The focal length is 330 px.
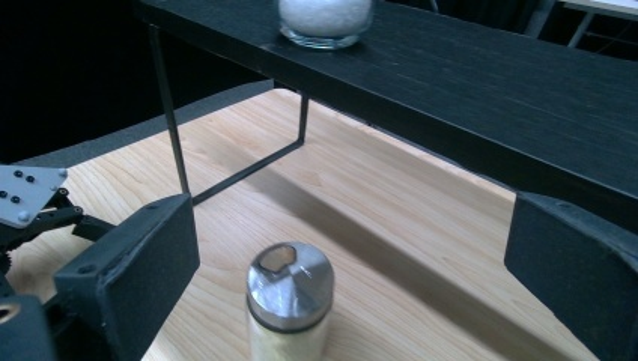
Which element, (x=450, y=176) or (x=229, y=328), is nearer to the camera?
(x=229, y=328)

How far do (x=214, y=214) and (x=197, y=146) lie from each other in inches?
5.24

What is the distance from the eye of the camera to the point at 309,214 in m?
0.364

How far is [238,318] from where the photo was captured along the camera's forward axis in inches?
10.56

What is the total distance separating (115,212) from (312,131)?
28.0 centimetres

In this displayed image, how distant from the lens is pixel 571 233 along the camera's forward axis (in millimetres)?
69

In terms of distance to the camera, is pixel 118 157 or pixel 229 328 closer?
pixel 229 328

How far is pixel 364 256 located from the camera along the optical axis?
0.325m

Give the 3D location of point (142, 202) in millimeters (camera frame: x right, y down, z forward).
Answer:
(-193, 24, 357)

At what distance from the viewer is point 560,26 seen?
65.14 inches

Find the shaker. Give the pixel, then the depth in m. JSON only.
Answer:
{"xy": [291, 294], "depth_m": 0.183}

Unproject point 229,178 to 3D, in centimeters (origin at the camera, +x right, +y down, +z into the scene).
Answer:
(-10.7, -0.3, 39.5)

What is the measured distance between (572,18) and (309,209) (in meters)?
1.966

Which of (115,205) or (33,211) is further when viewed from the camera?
(115,205)

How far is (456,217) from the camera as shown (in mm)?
383

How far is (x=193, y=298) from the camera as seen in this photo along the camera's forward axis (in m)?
0.277

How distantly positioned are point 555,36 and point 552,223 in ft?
7.006

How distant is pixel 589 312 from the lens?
0.066 metres
